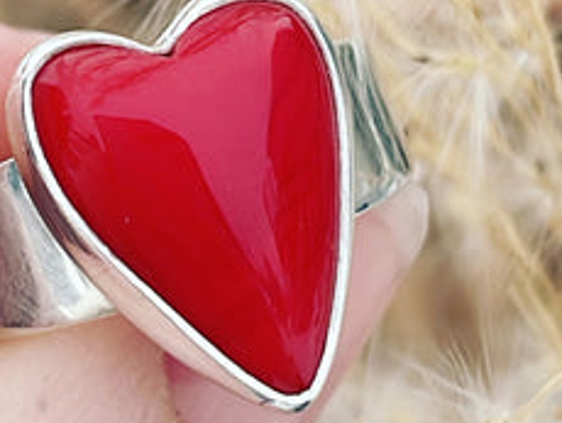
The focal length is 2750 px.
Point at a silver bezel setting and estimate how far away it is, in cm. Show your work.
Pixel: (120, 272)
Edges: (111, 37), (267, 404)
Size in the image = sqrt((267 - 111)^2 + (404 - 37)^2) = 399 px
Real size: about 1.8 cm
Depth = focal length * real size / size in the image = 2750 * 1.8 / 399 = 12.4 cm
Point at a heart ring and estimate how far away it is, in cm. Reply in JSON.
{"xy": [184, 191], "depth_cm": 12.2}
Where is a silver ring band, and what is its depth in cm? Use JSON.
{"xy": [42, 240], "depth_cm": 12.6}
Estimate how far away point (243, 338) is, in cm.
12.2
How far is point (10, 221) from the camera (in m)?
0.127
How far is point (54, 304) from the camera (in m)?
0.128
